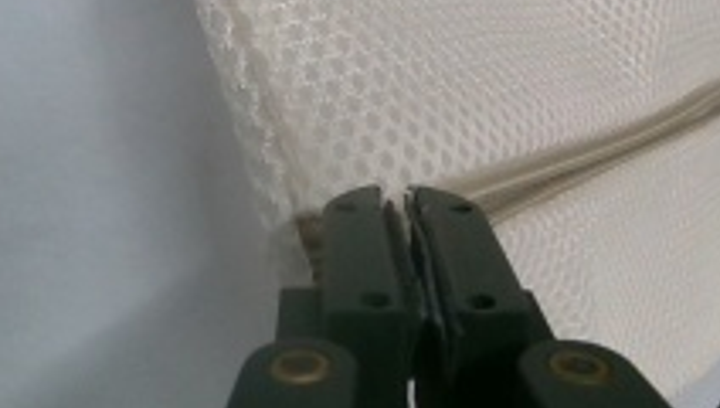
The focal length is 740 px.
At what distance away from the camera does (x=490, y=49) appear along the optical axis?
0.629 ft

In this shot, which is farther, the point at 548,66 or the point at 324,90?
the point at 548,66

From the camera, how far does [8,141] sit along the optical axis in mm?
126

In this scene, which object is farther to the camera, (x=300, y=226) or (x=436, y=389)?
(x=300, y=226)

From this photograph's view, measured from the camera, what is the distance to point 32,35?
130 mm

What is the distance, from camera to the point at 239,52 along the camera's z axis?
120mm

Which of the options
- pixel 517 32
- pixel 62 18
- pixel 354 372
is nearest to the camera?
pixel 354 372

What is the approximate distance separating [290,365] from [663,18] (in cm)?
23.9

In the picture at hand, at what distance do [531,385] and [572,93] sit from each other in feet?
0.537

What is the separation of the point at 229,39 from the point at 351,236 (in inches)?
1.74

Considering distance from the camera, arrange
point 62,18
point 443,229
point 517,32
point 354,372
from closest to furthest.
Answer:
point 354,372 → point 443,229 → point 62,18 → point 517,32

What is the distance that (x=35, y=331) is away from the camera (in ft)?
0.419

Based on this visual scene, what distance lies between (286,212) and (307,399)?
5.8 cm

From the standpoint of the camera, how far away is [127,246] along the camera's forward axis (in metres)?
0.141

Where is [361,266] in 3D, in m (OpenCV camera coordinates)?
(0.000, 0.008, 0.089)

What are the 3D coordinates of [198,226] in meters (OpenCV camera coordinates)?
(-0.034, 0.005, 0.154)

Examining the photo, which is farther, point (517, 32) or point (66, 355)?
point (517, 32)

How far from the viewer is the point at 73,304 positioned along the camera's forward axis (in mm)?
132

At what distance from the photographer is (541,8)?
217mm

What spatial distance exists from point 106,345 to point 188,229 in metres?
0.029

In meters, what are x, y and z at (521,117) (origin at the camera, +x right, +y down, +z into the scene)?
(0.041, -0.022, 0.193)

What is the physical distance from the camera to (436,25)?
0.580 ft

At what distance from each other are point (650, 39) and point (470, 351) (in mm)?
212
